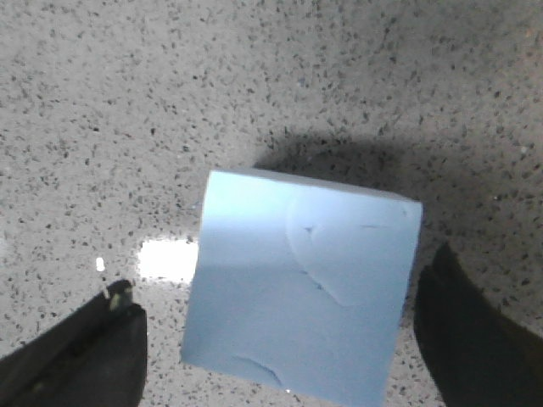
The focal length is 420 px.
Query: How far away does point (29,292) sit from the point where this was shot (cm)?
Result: 19.5
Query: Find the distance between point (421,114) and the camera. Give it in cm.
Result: 16.6
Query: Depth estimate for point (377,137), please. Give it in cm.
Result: 16.9
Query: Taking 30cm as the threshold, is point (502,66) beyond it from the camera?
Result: No
